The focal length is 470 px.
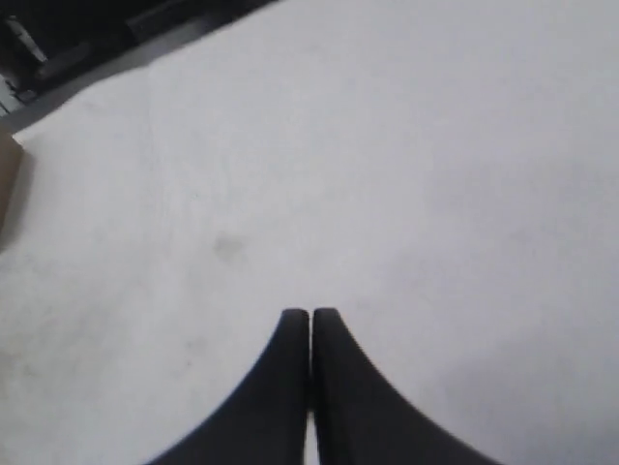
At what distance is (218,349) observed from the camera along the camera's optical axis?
24.3 cm

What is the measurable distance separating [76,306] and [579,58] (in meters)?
0.34

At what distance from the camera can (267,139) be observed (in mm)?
336

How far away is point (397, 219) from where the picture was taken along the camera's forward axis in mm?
255

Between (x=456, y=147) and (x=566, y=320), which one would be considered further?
(x=456, y=147)

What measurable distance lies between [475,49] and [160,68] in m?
0.29

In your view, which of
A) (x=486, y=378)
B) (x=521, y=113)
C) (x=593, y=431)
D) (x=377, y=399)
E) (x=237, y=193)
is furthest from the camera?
(x=237, y=193)

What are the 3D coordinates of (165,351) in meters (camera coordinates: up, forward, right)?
(-0.075, 0.253, -0.077)

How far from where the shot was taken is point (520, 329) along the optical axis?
0.20 m

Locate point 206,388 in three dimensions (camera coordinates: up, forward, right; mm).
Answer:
(-86, 231, -50)

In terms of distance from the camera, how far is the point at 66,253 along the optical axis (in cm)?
33.1

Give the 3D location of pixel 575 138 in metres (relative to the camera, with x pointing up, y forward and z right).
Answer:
(0.038, 0.250, 0.139)

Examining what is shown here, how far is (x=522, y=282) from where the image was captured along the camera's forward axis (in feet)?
0.69

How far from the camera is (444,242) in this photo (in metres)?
0.24

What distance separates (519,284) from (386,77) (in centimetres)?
18.0

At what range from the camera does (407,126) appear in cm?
29.6

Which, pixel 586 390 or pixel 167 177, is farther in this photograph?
pixel 167 177

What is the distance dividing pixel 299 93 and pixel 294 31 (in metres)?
0.09

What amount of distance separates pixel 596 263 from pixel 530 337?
45 millimetres

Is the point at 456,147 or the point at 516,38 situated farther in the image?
the point at 516,38

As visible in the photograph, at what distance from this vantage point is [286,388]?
3.15 inches

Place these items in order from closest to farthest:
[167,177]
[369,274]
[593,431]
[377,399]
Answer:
[377,399]
[593,431]
[369,274]
[167,177]

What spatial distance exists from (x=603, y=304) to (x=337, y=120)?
7.53 inches
